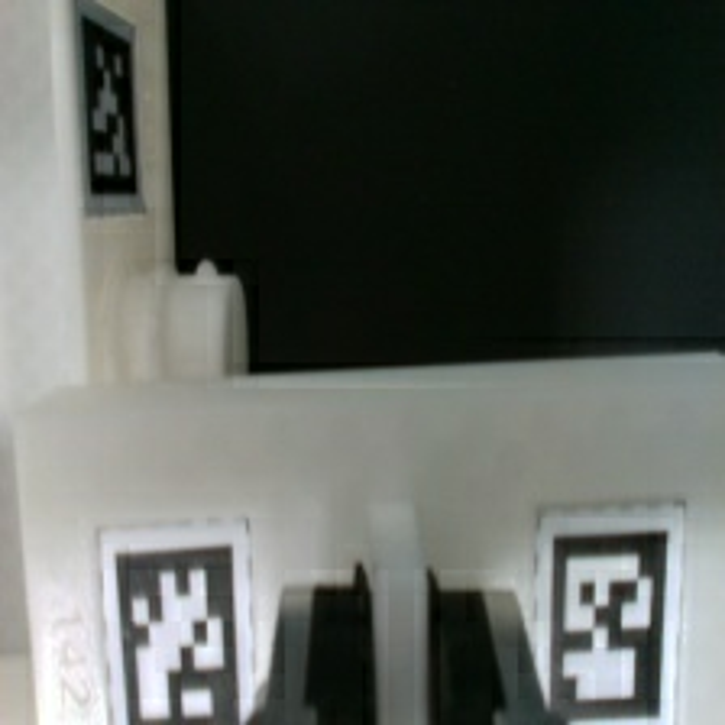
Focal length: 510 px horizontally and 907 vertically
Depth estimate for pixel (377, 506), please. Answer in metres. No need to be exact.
0.08 metres

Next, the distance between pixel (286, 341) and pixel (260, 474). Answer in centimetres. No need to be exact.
7 centimetres

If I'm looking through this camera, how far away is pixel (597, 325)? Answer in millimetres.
143 millimetres

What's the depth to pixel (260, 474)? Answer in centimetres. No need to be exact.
8 centimetres

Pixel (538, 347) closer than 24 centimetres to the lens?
yep

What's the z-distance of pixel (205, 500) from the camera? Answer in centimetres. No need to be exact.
8 centimetres

